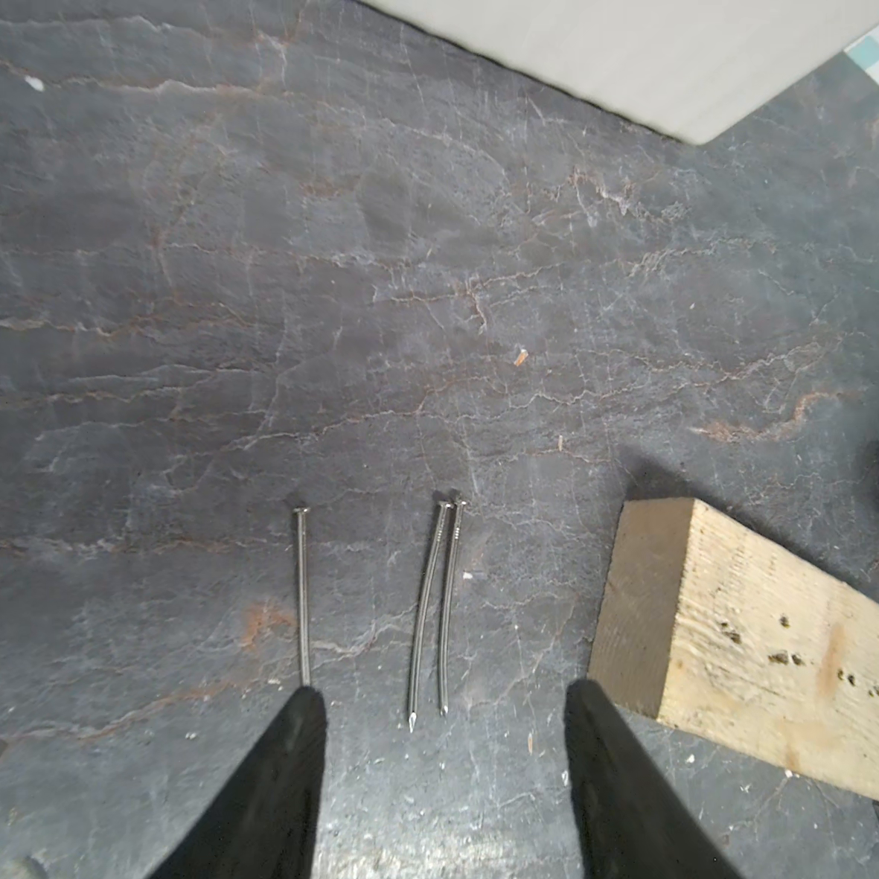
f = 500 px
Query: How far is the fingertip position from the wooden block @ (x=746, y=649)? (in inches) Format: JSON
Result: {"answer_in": 6.2}
